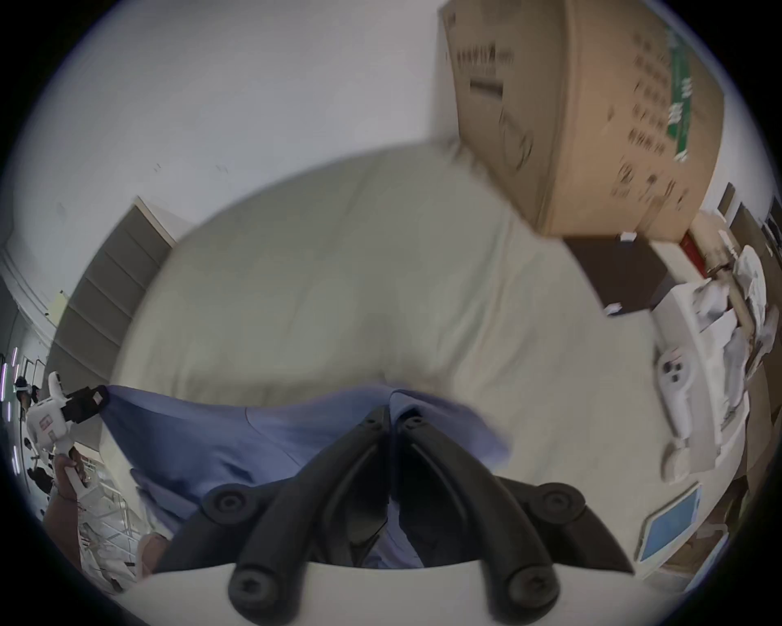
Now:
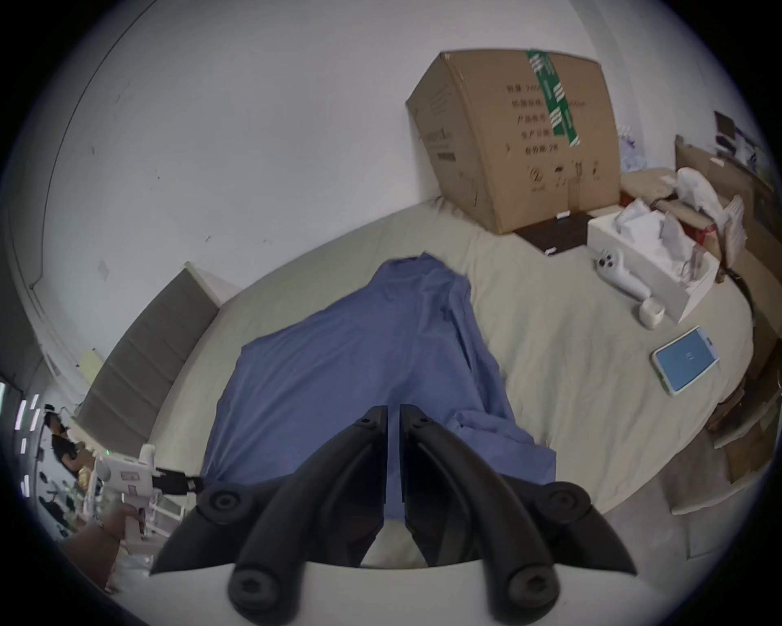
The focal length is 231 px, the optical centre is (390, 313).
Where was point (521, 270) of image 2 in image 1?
[571, 334]
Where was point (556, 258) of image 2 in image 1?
[616, 324]
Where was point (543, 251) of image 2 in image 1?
[603, 304]
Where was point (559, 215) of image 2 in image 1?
[623, 236]
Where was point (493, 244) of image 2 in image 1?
[532, 256]
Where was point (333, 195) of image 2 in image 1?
[310, 113]
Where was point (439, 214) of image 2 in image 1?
[452, 166]
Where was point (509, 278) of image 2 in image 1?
[551, 345]
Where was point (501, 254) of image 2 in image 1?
[545, 283]
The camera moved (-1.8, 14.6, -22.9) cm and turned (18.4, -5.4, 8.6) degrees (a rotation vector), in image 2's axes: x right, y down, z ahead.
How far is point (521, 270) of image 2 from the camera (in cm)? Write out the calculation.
Same point in image 1: (571, 334)
Lens distortion: too large to triangulate
Estimated depth ≈ 42.1 cm
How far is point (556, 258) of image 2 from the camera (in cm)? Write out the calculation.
Same point in image 1: (616, 324)
Lens distortion: too large to triangulate
Estimated depth ≈ 40.3 cm
